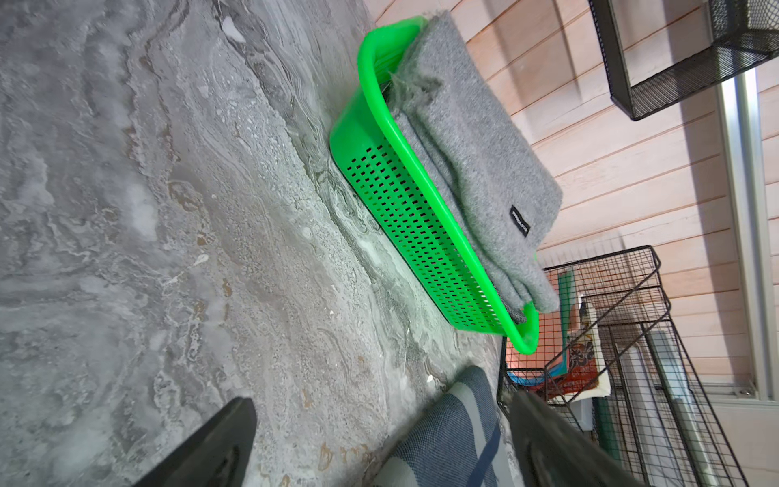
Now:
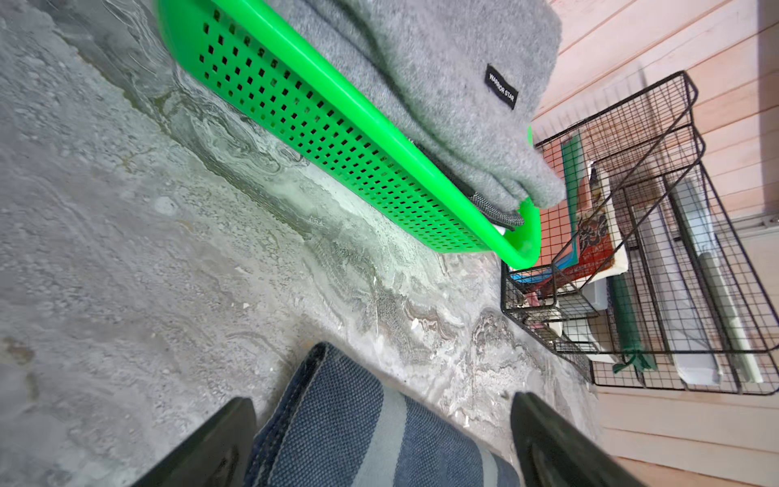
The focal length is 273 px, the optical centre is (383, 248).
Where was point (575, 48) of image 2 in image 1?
[572, 209]
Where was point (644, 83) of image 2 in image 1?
[623, 246]
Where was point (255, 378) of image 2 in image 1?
[326, 367]
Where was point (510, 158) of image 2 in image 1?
[523, 267]
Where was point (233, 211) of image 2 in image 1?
[338, 249]
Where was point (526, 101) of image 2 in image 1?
[535, 234]
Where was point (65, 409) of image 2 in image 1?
[234, 334]
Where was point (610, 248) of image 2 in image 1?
[595, 371]
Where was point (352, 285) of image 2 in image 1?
[393, 328]
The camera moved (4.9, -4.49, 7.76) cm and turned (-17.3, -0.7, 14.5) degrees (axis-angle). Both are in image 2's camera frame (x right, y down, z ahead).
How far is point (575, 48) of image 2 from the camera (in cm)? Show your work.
In image 1: (572, 209)
Lens distortion: small, but non-square pixels can throw off triangulation
Depth by eye ≈ 40.5 cm
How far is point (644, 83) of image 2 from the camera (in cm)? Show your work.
In image 1: (623, 246)
Lens distortion: small, but non-square pixels can throw off triangulation
Depth by eye ≈ 42.5 cm
